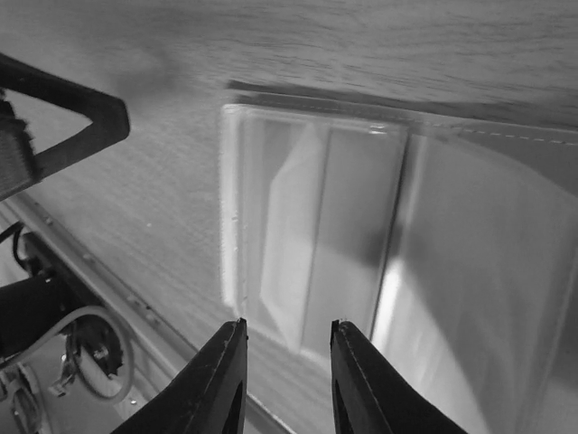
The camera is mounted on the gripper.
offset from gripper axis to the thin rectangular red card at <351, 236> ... 0.02 metres right / 0.02 metres up
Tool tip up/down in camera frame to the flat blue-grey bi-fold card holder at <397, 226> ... Up
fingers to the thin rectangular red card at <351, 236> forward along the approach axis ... 0.03 metres
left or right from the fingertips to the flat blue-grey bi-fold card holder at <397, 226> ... Right
